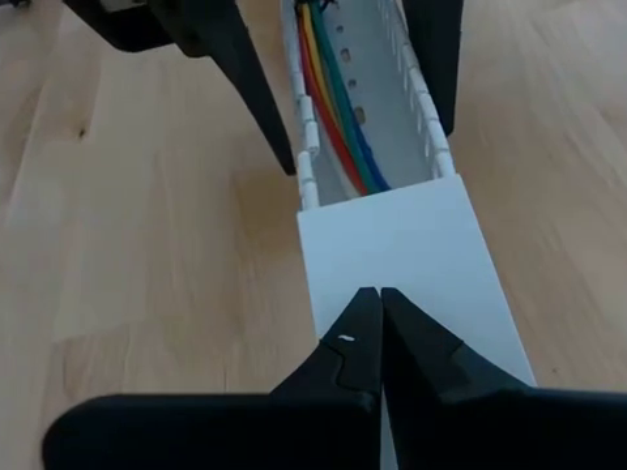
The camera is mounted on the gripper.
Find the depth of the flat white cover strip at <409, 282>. Estimated at 109 mm.
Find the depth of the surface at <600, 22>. Estimated at 199 mm.
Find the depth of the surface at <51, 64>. Estimated at 276 mm.
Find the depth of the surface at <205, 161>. Estimated at 209 mm.
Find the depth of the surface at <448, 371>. Estimated at 63 mm.
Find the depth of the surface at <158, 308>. Estimated at 176 mm.
